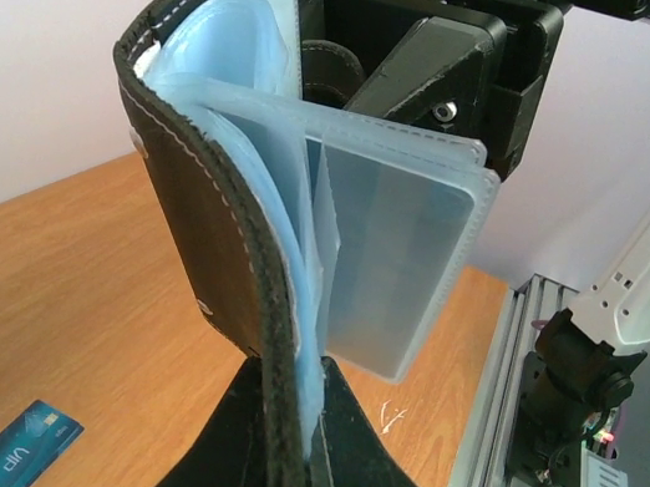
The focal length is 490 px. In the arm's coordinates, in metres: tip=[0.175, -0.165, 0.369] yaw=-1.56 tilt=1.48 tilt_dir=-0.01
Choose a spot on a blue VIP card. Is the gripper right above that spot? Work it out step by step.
Blue VIP card: pixel (5, 468)
Going straight down, the gripper lands: below the image
Offset right in the image ≈ -0.184 m
Offset up in the image ≈ 0.174 m
Image right, in the arm's axes = (cos(yaw), sin(yaw)) = (cos(-1.56), sin(-1.56)) = (0.011, -1.000)
Image up, in the arm's axes = (-sin(yaw), cos(yaw)) = (1.000, 0.011)
Move = offset right · image right + offset up · image up = -0.184 · (0.011, -1.000) + 0.174 · (1.000, 0.011) = (0.172, 0.186) m
Target = tip + move = (0.175, -0.165) + (0.172, 0.186) = (0.347, 0.021) m
Length of the move = √(0.172² + 0.186²) = 0.253 m
Lined up (within 0.02 m)? 0.253 ≥ 0.02, so no
